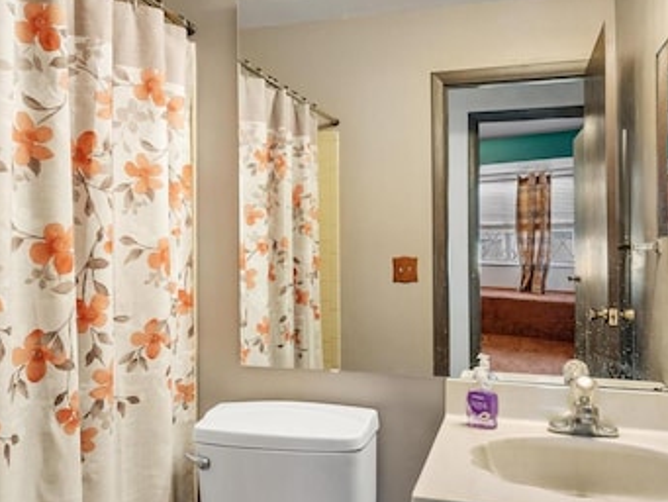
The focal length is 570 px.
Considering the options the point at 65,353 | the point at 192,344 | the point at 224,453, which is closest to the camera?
the point at 65,353

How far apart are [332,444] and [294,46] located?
110 cm

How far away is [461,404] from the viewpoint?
149 centimetres

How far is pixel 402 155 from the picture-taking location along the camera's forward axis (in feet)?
5.08

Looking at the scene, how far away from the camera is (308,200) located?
5.46 feet

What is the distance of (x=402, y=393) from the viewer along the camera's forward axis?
1564 millimetres

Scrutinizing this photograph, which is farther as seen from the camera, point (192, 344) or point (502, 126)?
point (192, 344)

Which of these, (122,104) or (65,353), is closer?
(65,353)

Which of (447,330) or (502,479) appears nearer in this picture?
(502,479)

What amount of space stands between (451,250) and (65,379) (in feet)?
3.13

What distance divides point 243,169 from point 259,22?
1.40 feet

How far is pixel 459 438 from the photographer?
4.39ft

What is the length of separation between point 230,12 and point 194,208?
59 centimetres

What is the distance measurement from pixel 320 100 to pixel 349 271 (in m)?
0.49

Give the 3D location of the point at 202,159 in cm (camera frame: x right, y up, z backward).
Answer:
(-40, 28, -176)

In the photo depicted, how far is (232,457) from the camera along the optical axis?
1.43m

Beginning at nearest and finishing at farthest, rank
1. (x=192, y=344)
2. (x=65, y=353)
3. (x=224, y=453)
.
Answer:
(x=65, y=353) → (x=224, y=453) → (x=192, y=344)

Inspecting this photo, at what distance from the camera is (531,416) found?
1.44 meters

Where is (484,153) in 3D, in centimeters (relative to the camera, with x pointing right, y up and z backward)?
(39, 25, -148)

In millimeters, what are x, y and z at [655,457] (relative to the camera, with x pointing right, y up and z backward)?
(704, -453, -1233)

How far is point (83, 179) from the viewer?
129cm

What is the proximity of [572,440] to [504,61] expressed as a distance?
3.08 ft

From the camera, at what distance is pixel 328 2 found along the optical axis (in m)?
1.62
